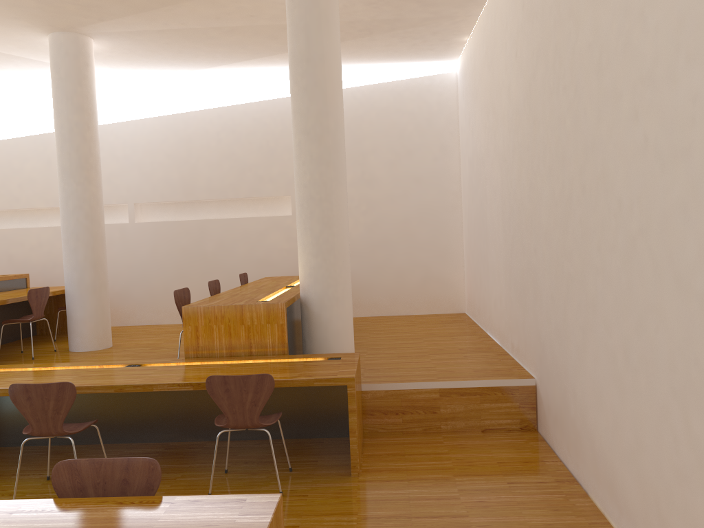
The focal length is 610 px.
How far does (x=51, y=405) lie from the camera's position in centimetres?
343

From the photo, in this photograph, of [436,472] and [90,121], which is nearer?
[436,472]

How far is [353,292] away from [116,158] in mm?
3629

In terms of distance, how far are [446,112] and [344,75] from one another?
4.70 feet

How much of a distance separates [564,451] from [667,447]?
145 cm

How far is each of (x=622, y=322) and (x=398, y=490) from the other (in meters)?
1.56

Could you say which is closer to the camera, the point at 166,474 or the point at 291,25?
the point at 166,474

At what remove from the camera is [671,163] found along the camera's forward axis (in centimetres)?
219

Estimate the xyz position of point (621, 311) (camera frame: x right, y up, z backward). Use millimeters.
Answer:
(1199, -213, -2716)

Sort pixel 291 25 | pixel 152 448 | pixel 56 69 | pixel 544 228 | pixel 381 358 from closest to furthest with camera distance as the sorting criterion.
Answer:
1. pixel 544 228
2. pixel 152 448
3. pixel 291 25
4. pixel 381 358
5. pixel 56 69

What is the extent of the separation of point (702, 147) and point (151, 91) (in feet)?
24.7

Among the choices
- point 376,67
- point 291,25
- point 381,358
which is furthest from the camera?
point 376,67

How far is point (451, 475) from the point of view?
360cm

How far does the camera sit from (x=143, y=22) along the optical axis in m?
5.93

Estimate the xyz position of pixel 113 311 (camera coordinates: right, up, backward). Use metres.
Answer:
(-3.21, -0.64, -8.22)

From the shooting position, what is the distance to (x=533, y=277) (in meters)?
4.30

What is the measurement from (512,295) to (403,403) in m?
1.37

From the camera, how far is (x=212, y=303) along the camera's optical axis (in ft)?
15.0

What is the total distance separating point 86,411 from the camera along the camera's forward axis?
14.6 feet

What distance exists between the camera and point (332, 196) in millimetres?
4804

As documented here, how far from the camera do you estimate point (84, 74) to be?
6264 millimetres

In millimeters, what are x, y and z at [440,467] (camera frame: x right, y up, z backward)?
(542, -1246, -3740)

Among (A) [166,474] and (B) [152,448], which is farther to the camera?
(B) [152,448]
